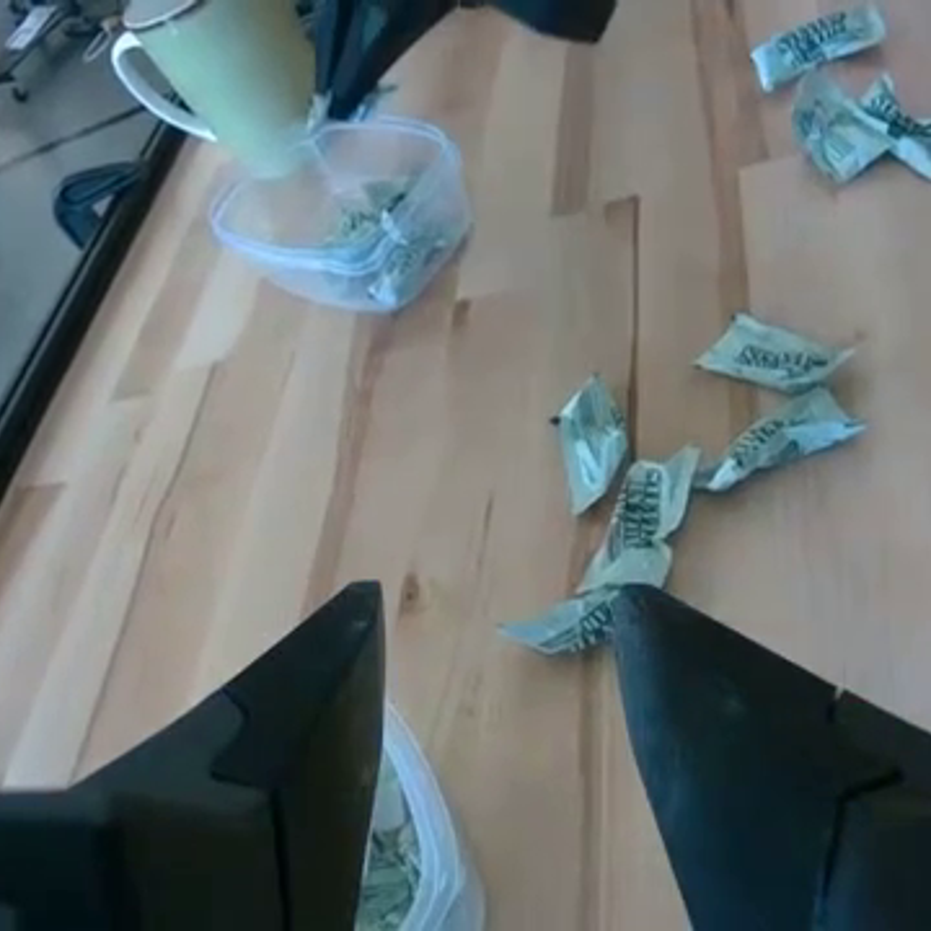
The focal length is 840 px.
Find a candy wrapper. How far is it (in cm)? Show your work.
Location: (761, 353)
Edges: (720, 339), (828, 377)
Size in the image = √((828 − 720)² + (377 − 339)²) = 114 px
Physical size ≈ 4.1 cm
Depth = focal length × physical size ÷ size in the image = 840 × 4.1 ÷ 114 = 30.2 cm
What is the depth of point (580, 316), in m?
0.357
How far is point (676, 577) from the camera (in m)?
0.271
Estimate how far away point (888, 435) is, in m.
0.267
